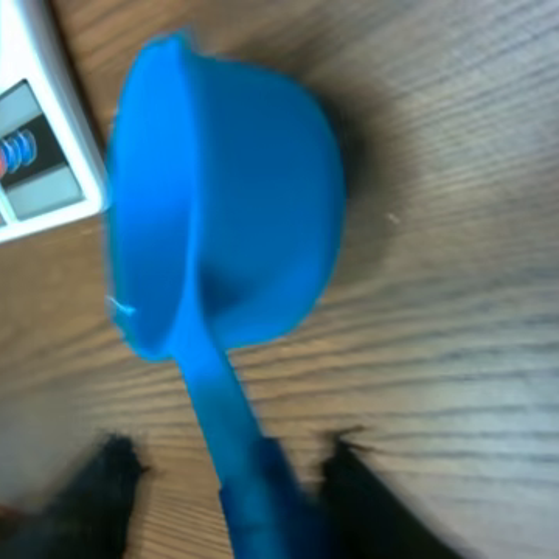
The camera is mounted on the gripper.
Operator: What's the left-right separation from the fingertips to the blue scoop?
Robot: right 0.002 m
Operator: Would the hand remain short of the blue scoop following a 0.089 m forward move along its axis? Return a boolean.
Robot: false
